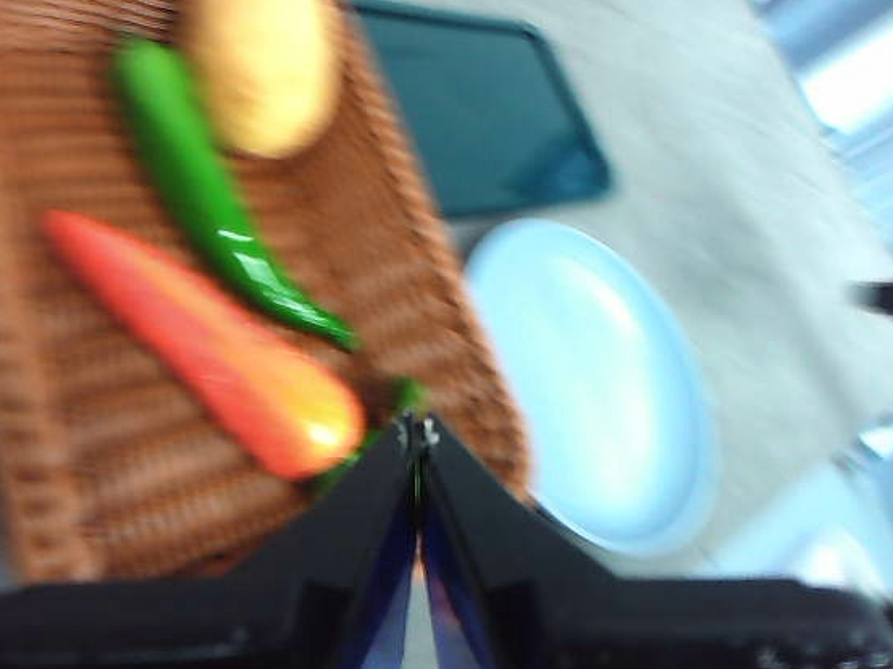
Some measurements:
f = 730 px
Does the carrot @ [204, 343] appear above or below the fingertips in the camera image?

above

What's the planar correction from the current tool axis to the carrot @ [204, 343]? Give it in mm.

left: 79 and down: 42

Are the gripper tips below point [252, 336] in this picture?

yes

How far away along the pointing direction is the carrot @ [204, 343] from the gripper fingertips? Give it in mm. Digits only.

133

